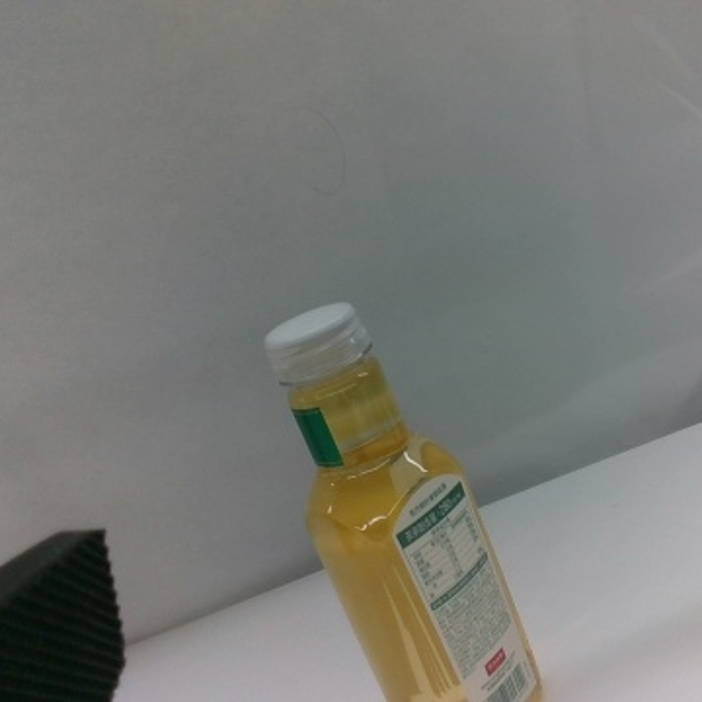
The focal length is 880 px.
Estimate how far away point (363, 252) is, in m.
0.564
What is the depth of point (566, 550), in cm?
51.2
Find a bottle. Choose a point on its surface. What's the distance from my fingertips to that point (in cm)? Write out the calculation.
Where the fingertips would meet: pixel (495, 593), depth ≈ 11.9 cm
Bottle: pixel (396, 527), depth ≈ 34.4 cm
Forward = object depth − fingertip depth = 34.4 − 11.9 = 22.5 cm
Right of the fingertips ≈ -2.5 cm
Down from the fingertips ≈ 3.5 cm
Distance = √(forward² + right² + down²) = √(22.5² + (-2.5)² + 3.5²) = 22.9 cm
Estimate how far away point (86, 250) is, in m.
0.531
